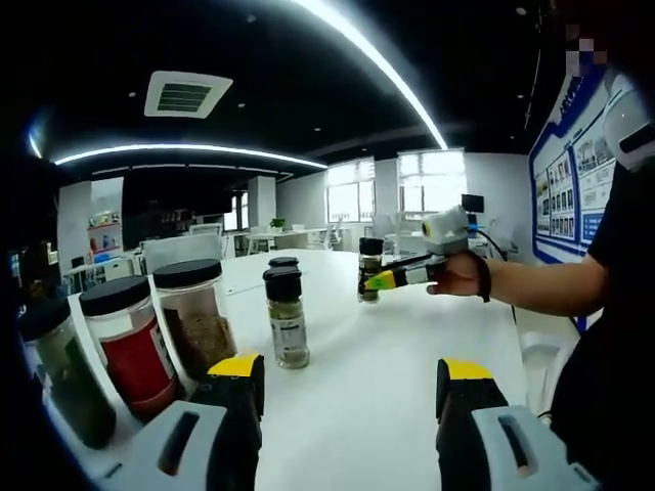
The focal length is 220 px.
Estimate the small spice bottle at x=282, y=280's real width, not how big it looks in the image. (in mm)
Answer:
33 mm.
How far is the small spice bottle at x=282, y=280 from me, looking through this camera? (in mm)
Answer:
197 mm.
